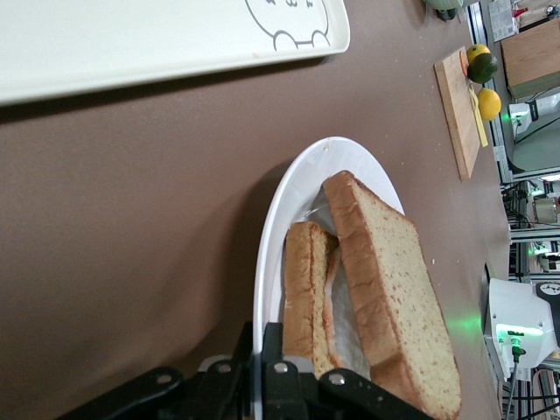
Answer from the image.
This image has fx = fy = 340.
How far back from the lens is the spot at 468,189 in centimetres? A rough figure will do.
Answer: 72
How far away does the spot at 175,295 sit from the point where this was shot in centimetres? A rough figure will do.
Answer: 15
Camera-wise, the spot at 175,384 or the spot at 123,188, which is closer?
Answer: spot at 175,384
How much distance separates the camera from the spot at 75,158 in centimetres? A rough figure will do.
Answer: 13
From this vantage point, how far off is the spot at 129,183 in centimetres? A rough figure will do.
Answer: 14
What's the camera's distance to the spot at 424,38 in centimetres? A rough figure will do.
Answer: 59
